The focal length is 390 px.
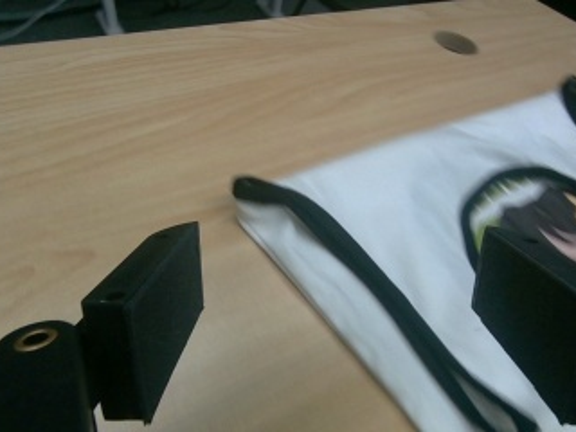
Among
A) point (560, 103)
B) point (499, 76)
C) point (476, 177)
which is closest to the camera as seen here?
point (476, 177)

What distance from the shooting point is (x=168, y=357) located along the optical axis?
0.08 meters

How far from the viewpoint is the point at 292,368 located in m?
0.17

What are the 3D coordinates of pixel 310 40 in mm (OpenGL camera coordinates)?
(21, 162, -357)

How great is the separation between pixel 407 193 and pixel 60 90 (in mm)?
235

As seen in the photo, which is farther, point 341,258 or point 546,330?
point 341,258

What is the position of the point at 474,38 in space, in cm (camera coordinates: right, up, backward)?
(20.6, 19.6, -42.2)

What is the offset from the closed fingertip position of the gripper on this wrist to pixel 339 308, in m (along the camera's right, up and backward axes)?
(0.011, -0.037, -0.072)

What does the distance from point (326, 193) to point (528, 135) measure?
19.5 centimetres

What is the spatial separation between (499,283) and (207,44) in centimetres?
30.8

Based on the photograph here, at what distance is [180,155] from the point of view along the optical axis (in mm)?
239

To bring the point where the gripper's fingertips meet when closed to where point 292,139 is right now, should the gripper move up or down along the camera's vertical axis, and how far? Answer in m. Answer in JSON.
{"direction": "up", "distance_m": 0.059}

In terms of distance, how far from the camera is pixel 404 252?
0.21m

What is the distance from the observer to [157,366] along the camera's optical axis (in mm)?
75

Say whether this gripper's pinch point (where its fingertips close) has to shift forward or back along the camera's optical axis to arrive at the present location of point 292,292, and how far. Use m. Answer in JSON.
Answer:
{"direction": "forward", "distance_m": 0.080}

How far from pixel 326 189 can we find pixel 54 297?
0.15m

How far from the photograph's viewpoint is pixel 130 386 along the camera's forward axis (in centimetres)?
6.8

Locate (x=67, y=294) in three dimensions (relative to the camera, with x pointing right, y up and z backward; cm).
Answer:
(-9.8, -3.5, -17.5)

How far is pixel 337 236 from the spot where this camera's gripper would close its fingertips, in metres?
0.09

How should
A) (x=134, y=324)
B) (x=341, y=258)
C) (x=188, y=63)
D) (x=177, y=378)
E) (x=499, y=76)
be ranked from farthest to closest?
1. (x=499, y=76)
2. (x=188, y=63)
3. (x=341, y=258)
4. (x=177, y=378)
5. (x=134, y=324)

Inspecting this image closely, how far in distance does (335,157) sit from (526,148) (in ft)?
0.52

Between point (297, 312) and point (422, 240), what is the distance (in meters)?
0.08

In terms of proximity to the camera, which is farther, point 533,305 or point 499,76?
point 499,76

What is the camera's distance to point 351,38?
0.37 metres

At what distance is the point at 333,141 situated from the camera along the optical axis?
10.68 inches

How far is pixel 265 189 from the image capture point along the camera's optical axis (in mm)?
218

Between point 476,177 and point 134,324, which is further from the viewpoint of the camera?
point 476,177
